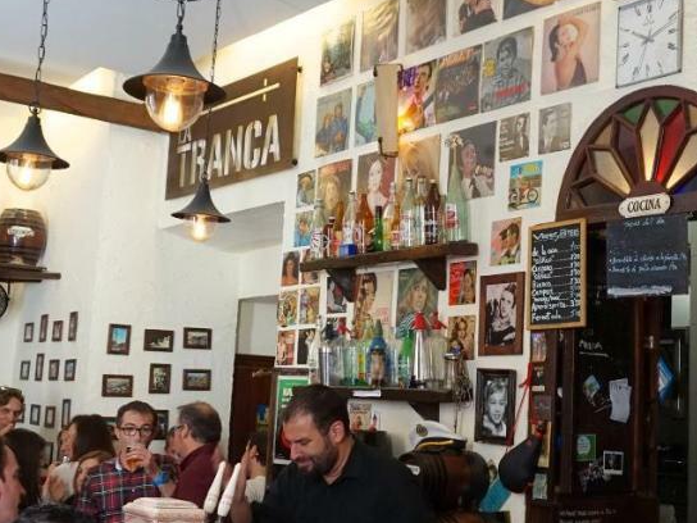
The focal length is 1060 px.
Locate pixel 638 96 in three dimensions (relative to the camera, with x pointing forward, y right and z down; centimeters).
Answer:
(446, 125, -71)

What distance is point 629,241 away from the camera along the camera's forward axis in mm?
4390

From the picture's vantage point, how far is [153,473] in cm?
566

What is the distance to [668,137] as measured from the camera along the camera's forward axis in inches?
170

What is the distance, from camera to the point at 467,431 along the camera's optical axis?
5.24 metres

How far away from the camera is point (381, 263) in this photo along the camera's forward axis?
5.86 m

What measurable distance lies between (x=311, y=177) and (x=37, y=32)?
218 cm

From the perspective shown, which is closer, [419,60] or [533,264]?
[533,264]

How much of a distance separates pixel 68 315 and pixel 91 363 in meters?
0.58

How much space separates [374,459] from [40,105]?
155 inches

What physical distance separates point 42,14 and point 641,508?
4828 millimetres

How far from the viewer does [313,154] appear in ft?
21.9

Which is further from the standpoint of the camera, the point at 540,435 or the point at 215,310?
the point at 215,310

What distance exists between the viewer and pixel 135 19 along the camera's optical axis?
275 inches

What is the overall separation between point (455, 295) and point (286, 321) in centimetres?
171

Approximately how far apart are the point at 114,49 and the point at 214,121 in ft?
2.64

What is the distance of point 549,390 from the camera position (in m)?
4.58

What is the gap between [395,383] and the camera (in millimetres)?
5586

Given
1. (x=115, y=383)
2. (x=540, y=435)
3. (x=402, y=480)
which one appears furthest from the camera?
(x=115, y=383)

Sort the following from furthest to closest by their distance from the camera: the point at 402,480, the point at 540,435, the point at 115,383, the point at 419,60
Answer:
1. the point at 115,383
2. the point at 419,60
3. the point at 540,435
4. the point at 402,480

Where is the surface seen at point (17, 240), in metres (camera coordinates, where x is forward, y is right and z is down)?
(9.01, -2.59, -0.17)

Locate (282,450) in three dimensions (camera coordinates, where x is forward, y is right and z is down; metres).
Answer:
(6.76, -0.40, 1.18)

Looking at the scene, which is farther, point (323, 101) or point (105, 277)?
point (105, 277)
